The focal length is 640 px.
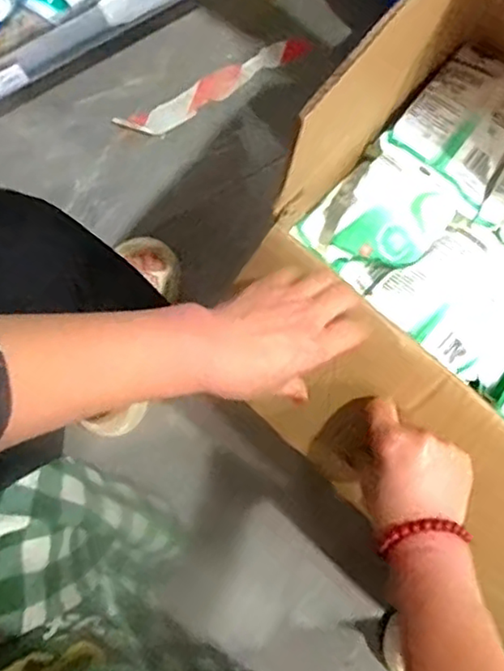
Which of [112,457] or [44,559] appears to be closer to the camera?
[44,559]

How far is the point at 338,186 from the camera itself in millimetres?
610

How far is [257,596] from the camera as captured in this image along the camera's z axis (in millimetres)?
753

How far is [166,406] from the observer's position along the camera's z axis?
79.4 centimetres

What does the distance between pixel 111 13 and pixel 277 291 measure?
19.51 inches

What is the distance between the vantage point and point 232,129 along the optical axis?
0.84 m

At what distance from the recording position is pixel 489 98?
593 mm

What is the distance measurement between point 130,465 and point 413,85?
53.4cm

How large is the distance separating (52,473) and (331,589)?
476 mm

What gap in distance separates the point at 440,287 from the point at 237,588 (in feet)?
1.40

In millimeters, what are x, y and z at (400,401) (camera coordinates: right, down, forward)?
(117, 50, 513)

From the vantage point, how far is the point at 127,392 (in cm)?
36.2

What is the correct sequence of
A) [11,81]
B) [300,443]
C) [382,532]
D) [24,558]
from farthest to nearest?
[11,81] → [300,443] → [382,532] → [24,558]

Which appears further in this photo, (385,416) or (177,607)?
(177,607)

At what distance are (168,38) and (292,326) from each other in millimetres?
602

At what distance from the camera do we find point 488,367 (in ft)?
1.88

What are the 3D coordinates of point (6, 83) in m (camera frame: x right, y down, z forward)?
(-0.292, -0.300, 0.730)

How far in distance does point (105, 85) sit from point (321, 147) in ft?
1.57

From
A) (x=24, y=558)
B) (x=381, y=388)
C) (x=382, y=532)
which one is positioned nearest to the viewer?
(x=24, y=558)

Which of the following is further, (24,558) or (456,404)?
(456,404)

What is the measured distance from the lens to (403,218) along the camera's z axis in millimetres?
564

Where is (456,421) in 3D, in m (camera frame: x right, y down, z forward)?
(0.156, 0.063, 0.499)

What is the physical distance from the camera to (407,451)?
458 mm
